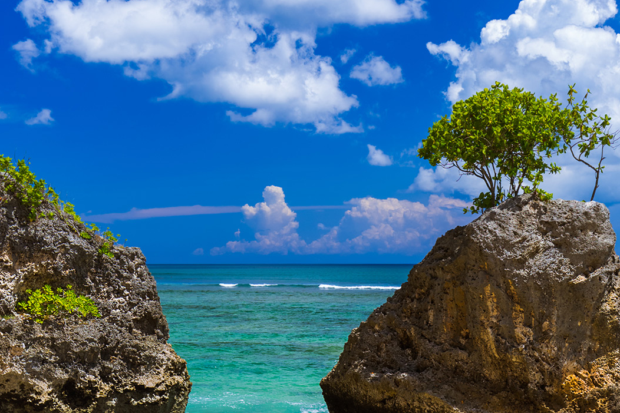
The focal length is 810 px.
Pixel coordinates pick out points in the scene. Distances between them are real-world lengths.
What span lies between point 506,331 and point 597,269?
174 centimetres

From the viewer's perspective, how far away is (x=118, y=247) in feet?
50.0

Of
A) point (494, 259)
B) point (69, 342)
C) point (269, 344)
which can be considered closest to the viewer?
point (494, 259)

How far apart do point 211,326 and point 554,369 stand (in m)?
28.2

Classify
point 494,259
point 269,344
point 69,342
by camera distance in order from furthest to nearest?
point 269,344 → point 69,342 → point 494,259

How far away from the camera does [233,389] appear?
2053 centimetres

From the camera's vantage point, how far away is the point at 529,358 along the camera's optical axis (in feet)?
38.0

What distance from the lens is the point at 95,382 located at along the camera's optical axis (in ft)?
46.5

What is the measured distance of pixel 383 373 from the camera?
1264 centimetres

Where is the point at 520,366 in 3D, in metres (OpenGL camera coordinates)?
(3.13, -2.38, -11.62)

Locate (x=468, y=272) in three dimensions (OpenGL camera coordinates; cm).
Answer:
(243, -102, -1220)

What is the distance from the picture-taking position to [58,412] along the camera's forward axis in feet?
45.5

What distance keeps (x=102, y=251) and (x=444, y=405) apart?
6.85 metres

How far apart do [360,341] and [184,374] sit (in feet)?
13.9

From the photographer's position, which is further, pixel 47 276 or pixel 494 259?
pixel 47 276

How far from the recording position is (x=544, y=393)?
452 inches

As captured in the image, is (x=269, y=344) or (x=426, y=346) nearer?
(x=426, y=346)

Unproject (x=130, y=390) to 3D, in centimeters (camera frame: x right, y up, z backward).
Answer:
(-318, -332, -1462)

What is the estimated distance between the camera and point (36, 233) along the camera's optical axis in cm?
1427

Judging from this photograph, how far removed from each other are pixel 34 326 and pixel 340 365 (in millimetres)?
5155

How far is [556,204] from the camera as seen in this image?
12.4 metres

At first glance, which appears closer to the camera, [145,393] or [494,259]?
[494,259]

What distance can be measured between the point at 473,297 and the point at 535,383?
1590 millimetres
